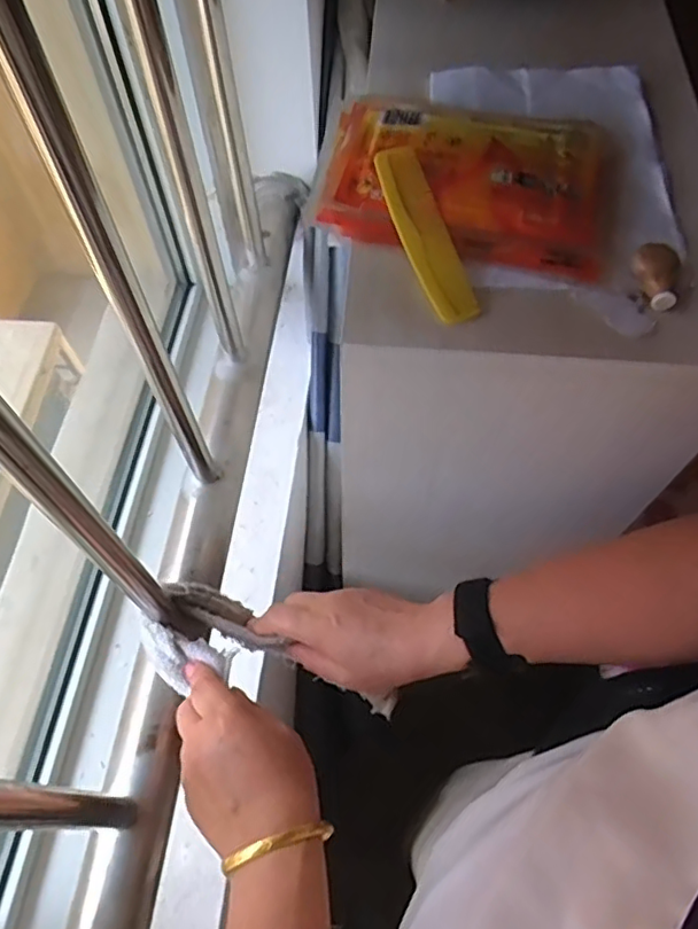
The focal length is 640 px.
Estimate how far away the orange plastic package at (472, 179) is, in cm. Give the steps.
Opposite edges: (329, 157), (600, 206)
Physical size ≈ 17.3 cm
Apparent size = √((600 − 329)² + (206 − 157)²) = 275 px
Distance from the camera = focal length × physical size / apparent size = 640 × 17.3 / 275 = 40.3 cm
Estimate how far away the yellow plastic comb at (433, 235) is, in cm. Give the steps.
Opposite edges: (387, 149), (461, 323)
Physical size ≈ 11.0 cm
Apparent size = √((461 − 387)² + (323 − 149)²) = 189 px
Distance from the camera = focal length × physical size / apparent size = 640 × 11.0 / 189 = 37.2 cm
